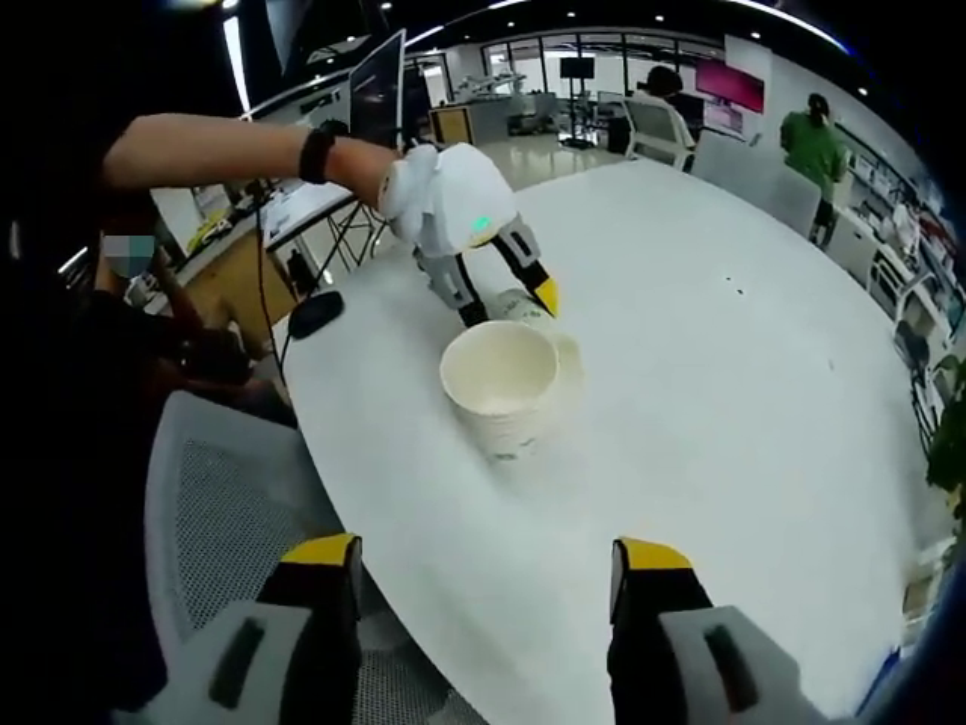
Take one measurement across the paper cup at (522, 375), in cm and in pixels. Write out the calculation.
Real span ≈ 7.3 cm
Endpoints: (459, 414), (558, 355)
Span in the image = √((558 - 459)² + (414 - 355)²) = 115 px
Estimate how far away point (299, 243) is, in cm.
146.4
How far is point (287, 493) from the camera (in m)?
0.26
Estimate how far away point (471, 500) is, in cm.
25.7
